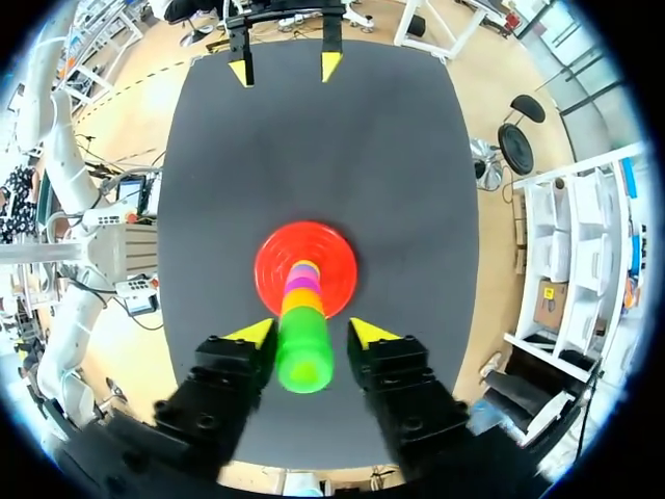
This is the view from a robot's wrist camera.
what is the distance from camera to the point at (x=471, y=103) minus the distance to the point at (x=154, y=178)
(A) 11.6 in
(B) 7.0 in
(A) 11.6 in

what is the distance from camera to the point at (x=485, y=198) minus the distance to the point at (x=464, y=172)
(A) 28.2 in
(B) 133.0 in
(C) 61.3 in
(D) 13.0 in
(A) 28.2 in

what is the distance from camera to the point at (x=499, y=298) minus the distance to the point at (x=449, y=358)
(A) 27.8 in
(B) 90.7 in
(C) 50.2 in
(A) 27.8 in

